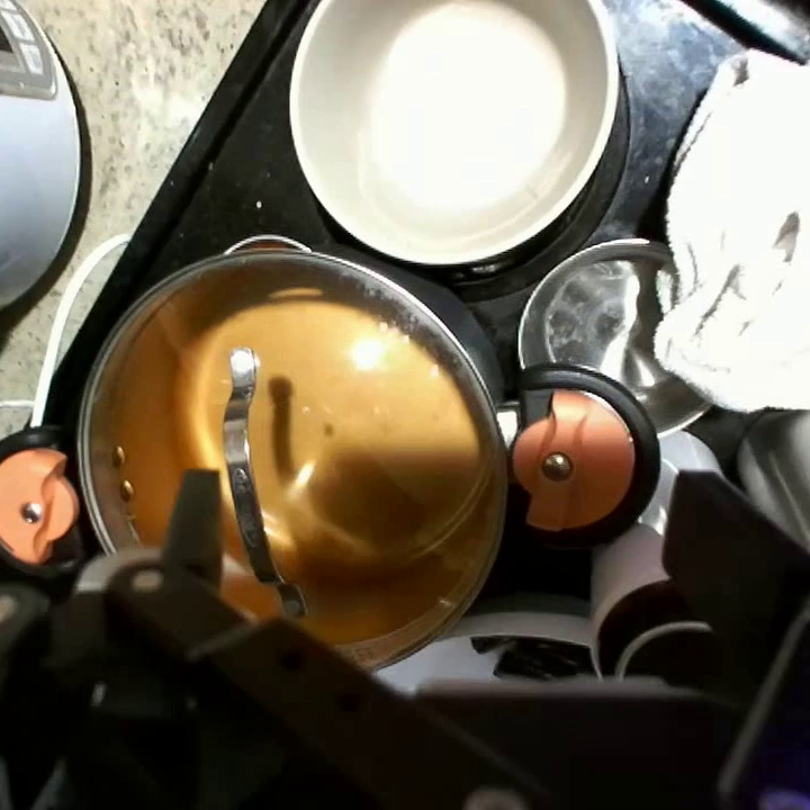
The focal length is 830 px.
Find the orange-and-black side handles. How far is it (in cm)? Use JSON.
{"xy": [578, 456], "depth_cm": 36.5}
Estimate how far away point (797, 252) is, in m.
0.34
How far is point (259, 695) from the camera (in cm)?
8.5
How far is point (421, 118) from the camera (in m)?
0.47
